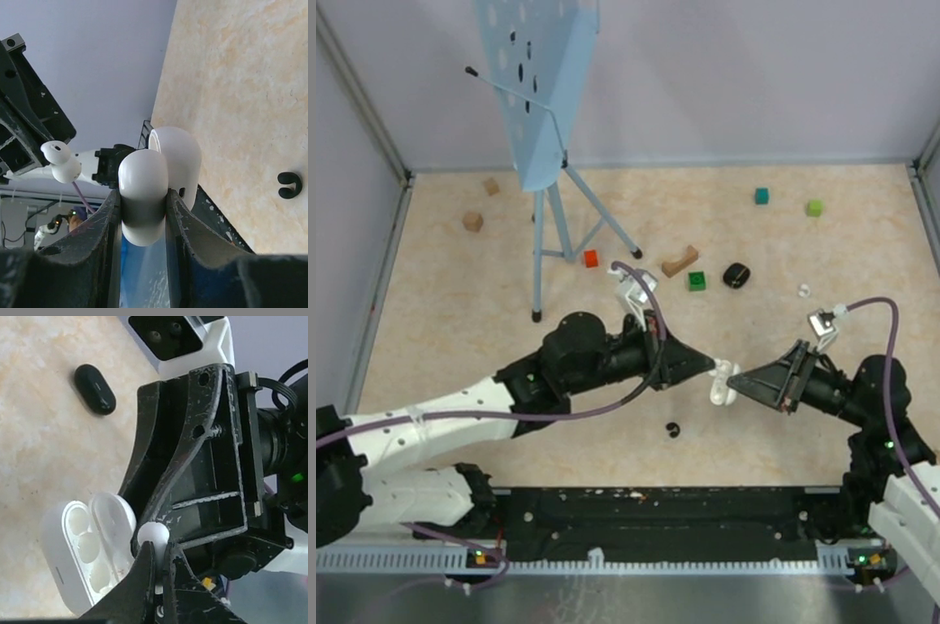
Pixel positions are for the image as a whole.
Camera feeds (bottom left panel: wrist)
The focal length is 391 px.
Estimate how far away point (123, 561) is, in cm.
19.9
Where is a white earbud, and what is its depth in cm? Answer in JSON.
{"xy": [154, 534], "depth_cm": 15.1}
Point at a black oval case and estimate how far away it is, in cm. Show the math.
Pixel: (95, 388)
Edges: (79, 365), (108, 413)
Size in pixels = sqrt((108 - 79)**2 + (413 - 365)**2) = 56 px
Real size ~ 6.6 cm
Depth = focal length * real size / size in pixels = 391 * 6.6 / 56 = 46.1 cm
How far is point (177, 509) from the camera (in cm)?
21.6
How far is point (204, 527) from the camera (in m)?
0.234
